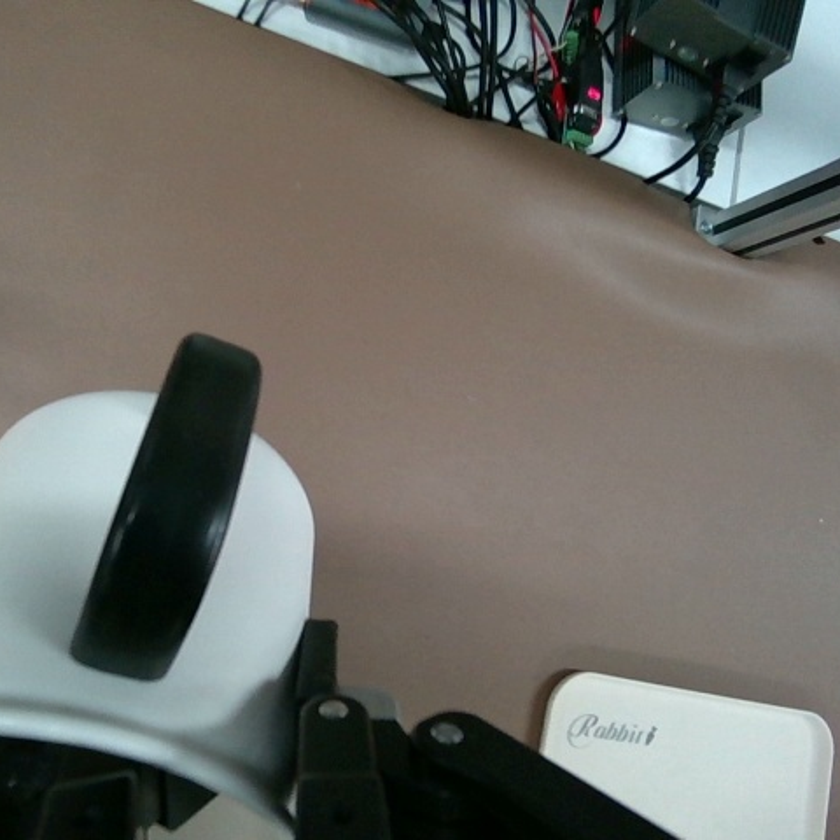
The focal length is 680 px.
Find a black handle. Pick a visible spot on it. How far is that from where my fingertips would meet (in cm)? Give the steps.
Where the fingertips would meet: at (290, 683), depth ≈ 16.4 cm
Black handle: at (161, 546), depth ≈ 9.5 cm
Forward = object depth - fingertip depth = 9.5 - 16.4 = -6.9 cm
Right of the fingertips ≈ -1.4 cm
Down from the fingertips ≈ -4.6 cm
Straight-line distance = √(forward² + right² + down²) = √((-6.9)² + (-1.4)² + (-4.6)²) = 8.4 cm
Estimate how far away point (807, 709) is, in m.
0.626
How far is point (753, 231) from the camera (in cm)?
59.1
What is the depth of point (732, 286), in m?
0.634
